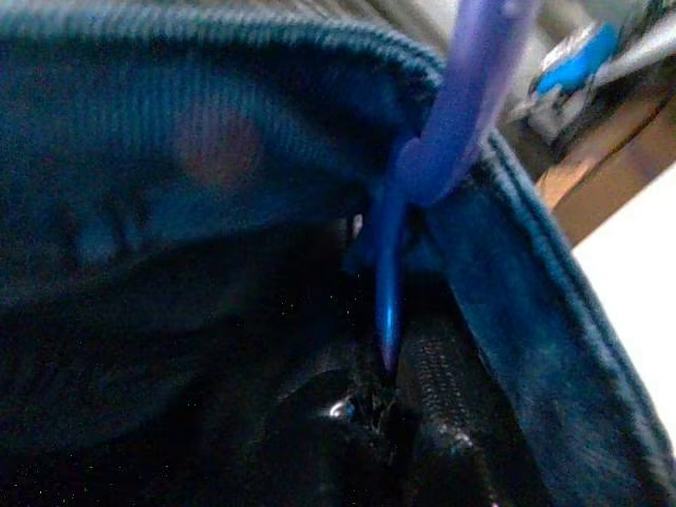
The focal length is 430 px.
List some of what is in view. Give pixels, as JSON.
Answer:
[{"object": "purple hanger", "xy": [444, 138]}]

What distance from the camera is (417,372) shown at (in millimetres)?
64

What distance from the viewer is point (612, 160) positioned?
96.3cm

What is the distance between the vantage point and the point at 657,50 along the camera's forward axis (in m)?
0.872

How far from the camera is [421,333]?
0.067 meters

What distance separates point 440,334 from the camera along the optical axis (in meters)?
0.067

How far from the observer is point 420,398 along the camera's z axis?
0.202 feet

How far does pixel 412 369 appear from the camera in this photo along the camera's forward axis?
64 millimetres
